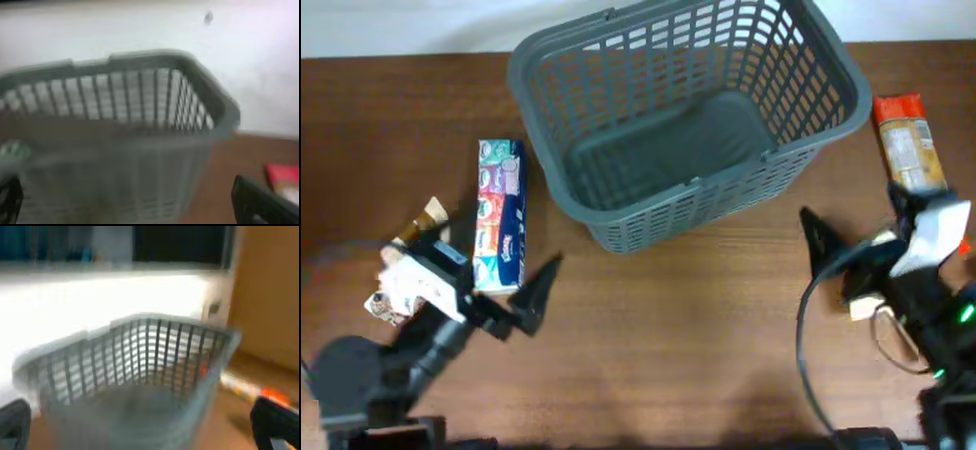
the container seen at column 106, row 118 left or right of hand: Left.
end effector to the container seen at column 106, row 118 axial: 408 millimeters.
